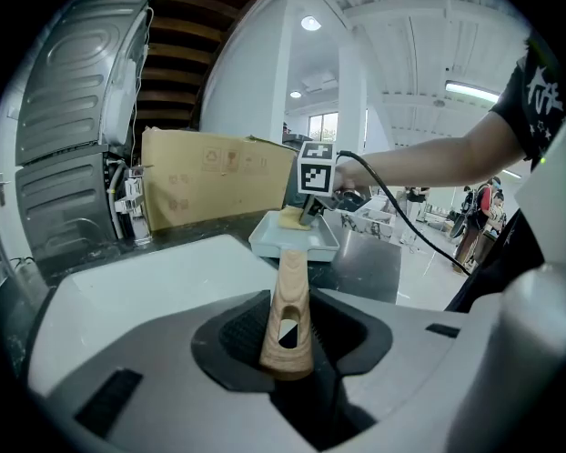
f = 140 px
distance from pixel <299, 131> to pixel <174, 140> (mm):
5056
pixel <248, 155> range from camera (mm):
420
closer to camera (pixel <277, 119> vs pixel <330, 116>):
pixel <277, 119>
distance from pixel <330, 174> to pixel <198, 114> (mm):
2390
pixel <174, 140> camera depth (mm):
268
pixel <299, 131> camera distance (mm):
4177
